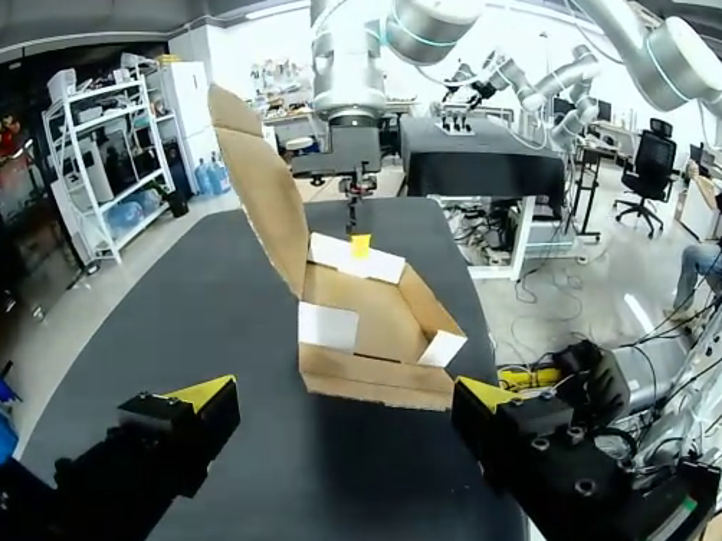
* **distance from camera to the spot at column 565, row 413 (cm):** 6.4
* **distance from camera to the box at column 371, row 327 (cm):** 29.9
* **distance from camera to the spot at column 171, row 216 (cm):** 316.1
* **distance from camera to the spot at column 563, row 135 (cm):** 140.7
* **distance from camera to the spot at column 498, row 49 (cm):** 167.8
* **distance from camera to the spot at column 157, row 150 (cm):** 290.8
